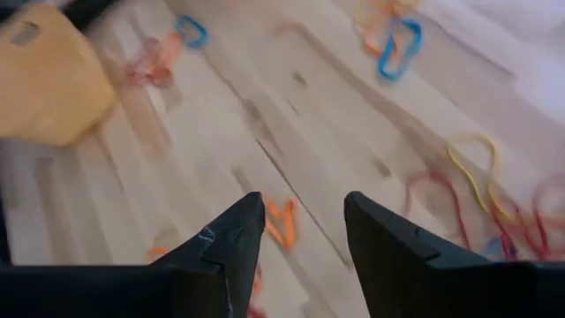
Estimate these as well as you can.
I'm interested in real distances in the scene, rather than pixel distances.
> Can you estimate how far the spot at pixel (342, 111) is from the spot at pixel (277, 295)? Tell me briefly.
approx 194 mm
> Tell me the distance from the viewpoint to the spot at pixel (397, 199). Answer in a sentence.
It's 261 mm away.
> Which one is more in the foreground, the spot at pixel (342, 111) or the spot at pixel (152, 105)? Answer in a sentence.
The spot at pixel (342, 111) is closest.
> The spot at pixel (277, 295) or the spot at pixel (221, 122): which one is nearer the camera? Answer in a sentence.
The spot at pixel (277, 295) sits closer.
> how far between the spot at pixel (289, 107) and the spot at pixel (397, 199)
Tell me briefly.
Around 151 mm, point to point.
